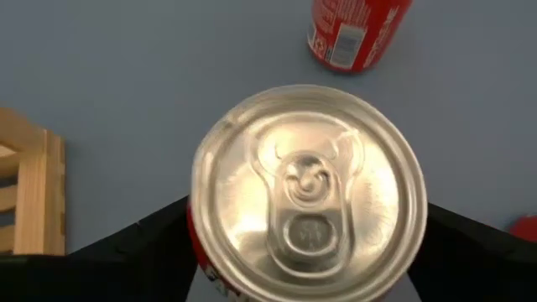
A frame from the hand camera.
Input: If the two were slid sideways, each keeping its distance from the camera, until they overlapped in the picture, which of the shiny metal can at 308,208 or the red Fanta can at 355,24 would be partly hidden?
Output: the red Fanta can
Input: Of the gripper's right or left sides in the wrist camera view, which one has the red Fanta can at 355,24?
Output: right
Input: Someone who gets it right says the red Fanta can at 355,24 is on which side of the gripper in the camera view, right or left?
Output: right
